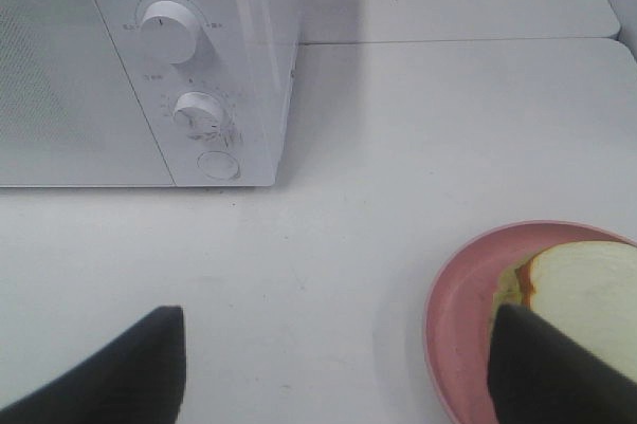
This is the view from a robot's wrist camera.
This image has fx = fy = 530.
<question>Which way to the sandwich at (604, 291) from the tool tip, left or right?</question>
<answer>right</answer>
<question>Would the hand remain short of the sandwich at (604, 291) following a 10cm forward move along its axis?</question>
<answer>yes</answer>
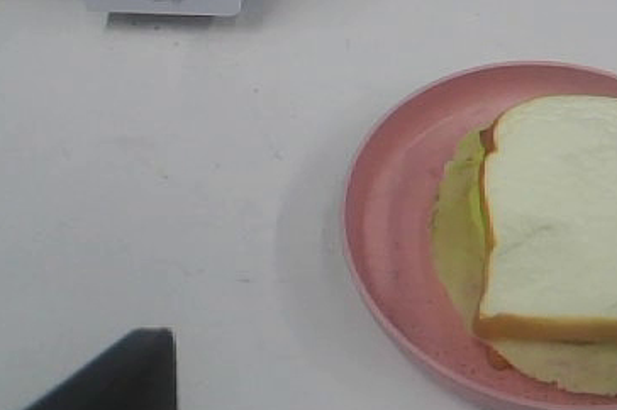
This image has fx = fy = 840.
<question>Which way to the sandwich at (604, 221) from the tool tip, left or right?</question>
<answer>right</answer>
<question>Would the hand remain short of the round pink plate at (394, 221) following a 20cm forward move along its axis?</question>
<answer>yes</answer>
